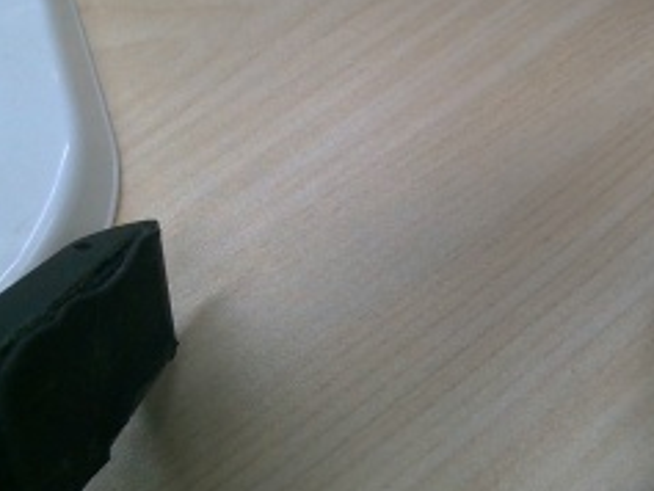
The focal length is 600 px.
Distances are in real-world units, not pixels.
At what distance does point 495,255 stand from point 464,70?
4.1 centimetres

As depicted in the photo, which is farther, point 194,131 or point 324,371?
point 194,131

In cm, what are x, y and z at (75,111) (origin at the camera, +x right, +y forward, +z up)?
(-4.7, 11.9, 2.6)

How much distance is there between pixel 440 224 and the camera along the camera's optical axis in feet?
0.35

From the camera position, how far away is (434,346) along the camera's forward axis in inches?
3.94

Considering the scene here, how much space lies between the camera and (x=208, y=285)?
0.11 metres

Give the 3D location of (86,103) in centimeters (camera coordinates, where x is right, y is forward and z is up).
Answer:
(-4.7, 12.4, 2.8)

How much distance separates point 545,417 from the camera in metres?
0.09

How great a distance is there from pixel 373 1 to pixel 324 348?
7.8 cm

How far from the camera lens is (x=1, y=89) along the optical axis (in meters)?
0.12

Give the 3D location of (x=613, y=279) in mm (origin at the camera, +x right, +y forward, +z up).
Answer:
(50, 100, -6)

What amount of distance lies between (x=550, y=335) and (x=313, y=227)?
0.151 ft

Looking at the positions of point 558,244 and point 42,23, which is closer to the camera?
point 558,244

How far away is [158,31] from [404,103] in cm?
5.7

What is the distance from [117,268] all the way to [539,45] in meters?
0.09

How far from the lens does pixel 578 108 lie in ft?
0.37

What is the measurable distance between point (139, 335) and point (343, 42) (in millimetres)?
75

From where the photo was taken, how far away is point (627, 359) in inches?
3.72

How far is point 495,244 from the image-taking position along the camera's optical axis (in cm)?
10.5

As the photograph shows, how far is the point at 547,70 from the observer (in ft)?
0.39
